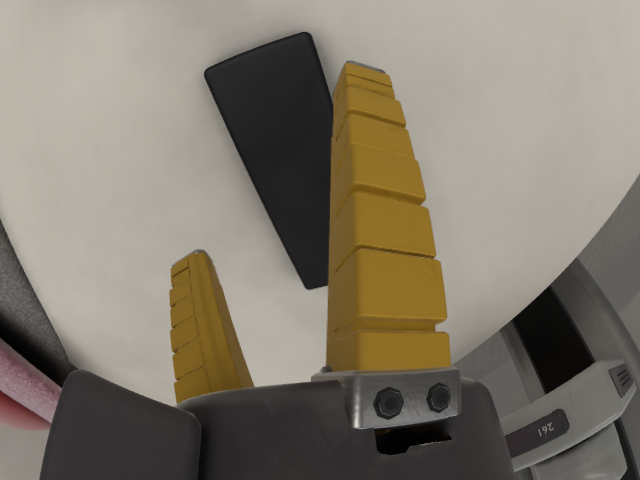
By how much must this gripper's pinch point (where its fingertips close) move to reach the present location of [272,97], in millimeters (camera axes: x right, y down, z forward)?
(-21, -66, -8)

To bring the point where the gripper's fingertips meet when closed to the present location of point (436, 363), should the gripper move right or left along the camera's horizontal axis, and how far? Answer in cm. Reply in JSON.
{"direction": "right", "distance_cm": 2.2}

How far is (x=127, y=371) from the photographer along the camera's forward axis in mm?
384

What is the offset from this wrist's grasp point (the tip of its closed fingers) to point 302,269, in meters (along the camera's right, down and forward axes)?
(-0.010, 0.030, 0.073)

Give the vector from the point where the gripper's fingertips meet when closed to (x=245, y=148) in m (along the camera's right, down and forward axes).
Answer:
(-0.039, -0.044, 0.009)

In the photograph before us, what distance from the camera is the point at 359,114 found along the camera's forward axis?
0.068 meters

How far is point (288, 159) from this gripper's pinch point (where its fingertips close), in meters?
0.044

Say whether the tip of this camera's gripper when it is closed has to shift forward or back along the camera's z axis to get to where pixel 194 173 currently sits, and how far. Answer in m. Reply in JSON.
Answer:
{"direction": "forward", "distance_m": 0.034}

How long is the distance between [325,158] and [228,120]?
59 mm

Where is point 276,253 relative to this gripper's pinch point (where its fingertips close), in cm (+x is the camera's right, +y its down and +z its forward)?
(-3.2, 1.8, 8.5)

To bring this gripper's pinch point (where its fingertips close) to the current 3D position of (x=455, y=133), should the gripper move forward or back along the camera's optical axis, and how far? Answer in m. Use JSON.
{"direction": "forward", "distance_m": 0.027}

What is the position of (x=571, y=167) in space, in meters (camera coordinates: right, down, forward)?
(0.233, -0.067, 0.184)

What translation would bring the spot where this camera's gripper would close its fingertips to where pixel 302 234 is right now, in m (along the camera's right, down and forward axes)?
(-0.009, 0.004, 0.051)

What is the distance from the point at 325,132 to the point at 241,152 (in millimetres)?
49

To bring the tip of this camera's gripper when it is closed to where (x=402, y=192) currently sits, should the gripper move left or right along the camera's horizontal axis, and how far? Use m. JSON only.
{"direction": "right", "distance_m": 0.020}

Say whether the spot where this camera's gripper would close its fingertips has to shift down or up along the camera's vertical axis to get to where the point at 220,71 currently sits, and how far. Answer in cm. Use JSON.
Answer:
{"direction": "up", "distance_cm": 7.8}

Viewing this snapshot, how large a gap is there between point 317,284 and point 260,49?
0.172 m

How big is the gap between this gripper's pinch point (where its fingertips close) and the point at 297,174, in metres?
0.040

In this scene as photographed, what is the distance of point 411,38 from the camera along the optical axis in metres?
0.128

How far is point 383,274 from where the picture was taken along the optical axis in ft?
0.147
